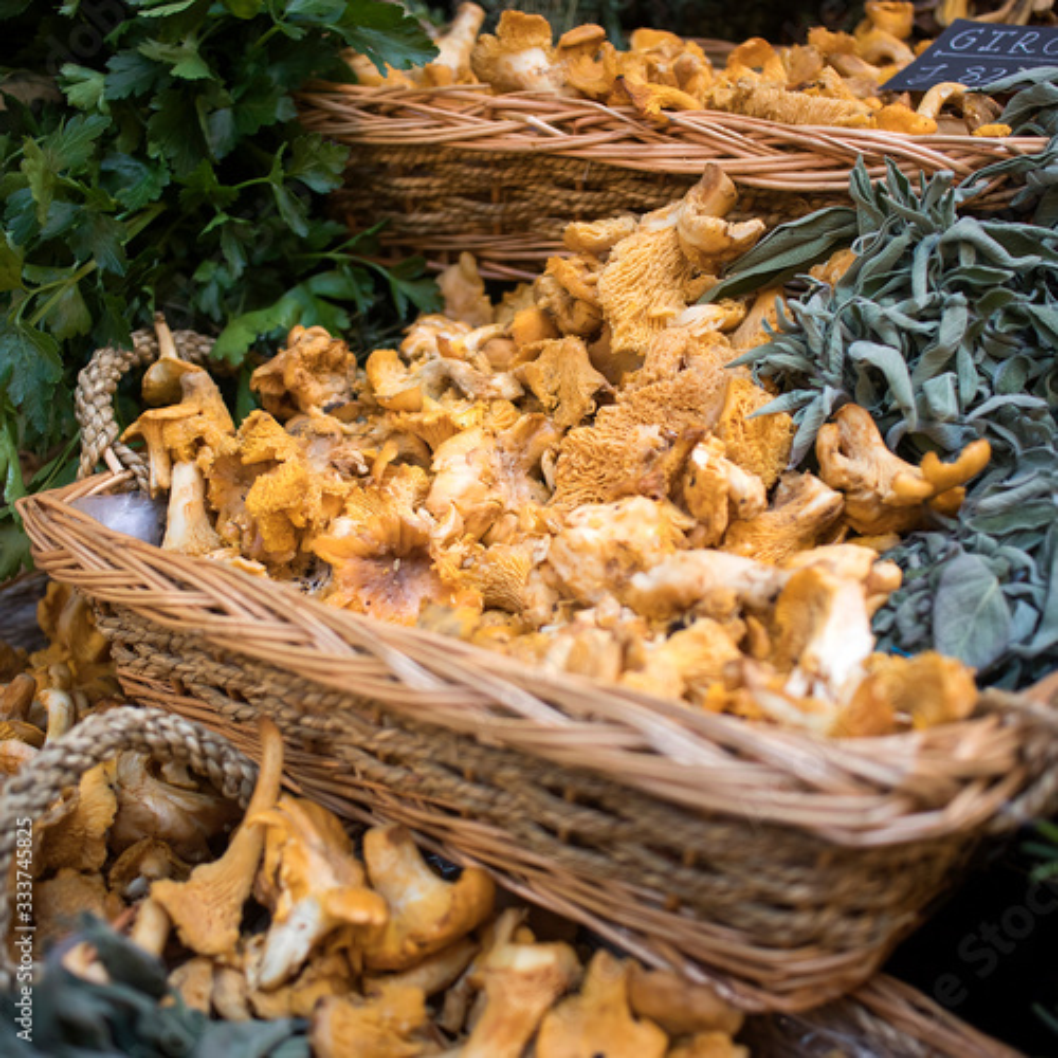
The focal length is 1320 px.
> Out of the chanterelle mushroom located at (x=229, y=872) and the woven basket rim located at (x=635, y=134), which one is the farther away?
the woven basket rim
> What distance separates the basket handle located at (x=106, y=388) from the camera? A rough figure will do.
57 cm
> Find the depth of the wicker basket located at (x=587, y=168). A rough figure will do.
60 cm
